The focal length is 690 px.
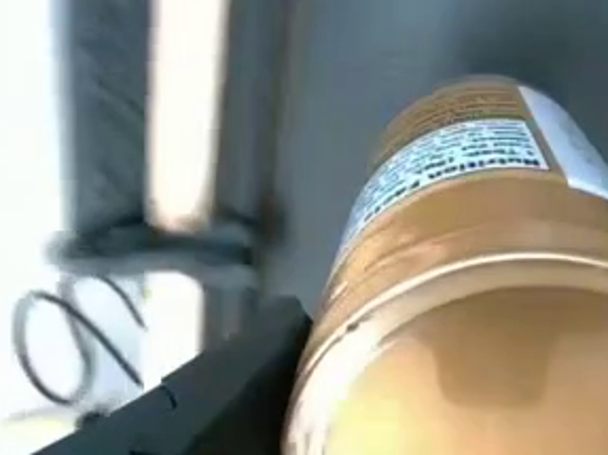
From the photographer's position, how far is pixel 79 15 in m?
0.278

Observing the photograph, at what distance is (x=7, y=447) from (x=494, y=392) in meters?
0.333

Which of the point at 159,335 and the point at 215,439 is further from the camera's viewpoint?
the point at 159,335

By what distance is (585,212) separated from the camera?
8.3 cm

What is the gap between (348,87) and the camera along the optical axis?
0.263 meters

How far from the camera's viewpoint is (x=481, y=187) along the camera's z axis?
0.094 metres

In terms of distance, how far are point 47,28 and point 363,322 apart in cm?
25.6

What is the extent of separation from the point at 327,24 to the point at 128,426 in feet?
0.700

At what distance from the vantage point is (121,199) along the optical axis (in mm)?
295

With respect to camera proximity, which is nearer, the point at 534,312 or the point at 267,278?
the point at 534,312

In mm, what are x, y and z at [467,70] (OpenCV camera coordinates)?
(61, -58, 247)

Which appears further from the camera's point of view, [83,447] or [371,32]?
[371,32]

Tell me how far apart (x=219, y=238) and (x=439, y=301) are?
197 millimetres

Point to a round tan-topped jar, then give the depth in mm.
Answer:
(522, 377), 75 mm

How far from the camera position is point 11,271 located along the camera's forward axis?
0.328 metres

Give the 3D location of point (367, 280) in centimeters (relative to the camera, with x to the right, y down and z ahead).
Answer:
(0.8, 0.6, 8.2)

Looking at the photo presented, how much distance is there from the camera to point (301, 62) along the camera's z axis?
26.5cm

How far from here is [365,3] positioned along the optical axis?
252 mm
